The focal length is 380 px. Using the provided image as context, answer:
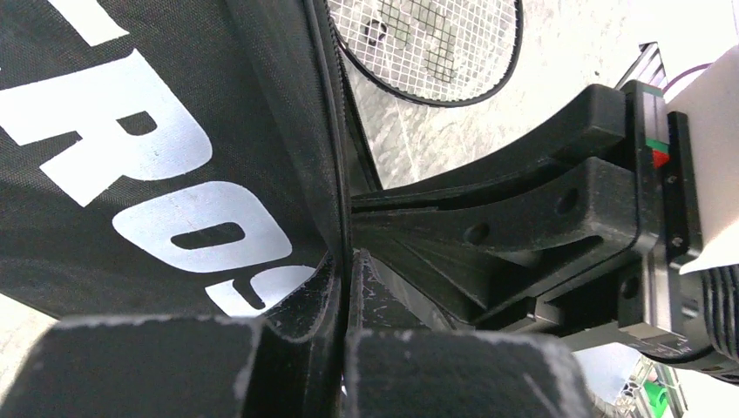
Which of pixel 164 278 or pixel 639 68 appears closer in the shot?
pixel 164 278

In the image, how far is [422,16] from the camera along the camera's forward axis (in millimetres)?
383

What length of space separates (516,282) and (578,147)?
0.052m

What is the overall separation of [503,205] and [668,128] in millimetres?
51

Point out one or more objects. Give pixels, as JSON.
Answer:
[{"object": "racket bag", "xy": [131, 131]}]

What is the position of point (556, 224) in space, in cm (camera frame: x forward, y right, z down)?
(10.2, 5.1, 0.3)

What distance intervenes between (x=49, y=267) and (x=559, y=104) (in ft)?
1.893

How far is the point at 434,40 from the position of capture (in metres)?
0.394

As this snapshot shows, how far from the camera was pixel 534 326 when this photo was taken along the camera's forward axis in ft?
0.437

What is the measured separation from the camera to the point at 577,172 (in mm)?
102

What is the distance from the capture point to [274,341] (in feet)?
0.130

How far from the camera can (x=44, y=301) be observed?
257mm

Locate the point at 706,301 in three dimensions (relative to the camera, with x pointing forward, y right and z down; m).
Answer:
(0.118, 0.107, 0.029)

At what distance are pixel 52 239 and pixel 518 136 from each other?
1.564 ft

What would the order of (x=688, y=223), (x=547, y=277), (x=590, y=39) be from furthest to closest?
(x=590, y=39) → (x=547, y=277) → (x=688, y=223)

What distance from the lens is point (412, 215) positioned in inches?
6.04

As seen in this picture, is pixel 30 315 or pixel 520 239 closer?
pixel 520 239

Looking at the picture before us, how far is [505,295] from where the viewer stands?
0.142m
